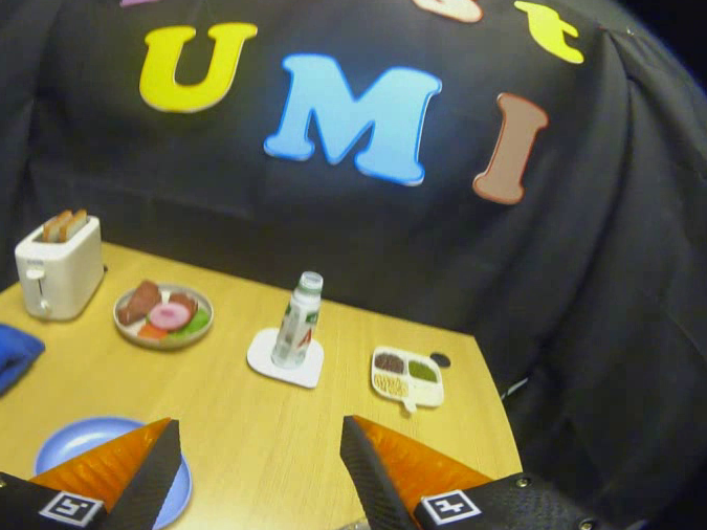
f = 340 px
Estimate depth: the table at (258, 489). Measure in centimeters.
33.9
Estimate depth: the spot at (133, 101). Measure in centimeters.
60.6
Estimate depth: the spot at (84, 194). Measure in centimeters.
71.6
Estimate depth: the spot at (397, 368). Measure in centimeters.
64.6
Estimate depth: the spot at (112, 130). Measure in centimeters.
63.7
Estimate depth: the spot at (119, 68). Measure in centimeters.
56.6
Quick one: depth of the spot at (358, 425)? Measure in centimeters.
13.4
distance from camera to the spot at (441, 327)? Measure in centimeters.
85.4
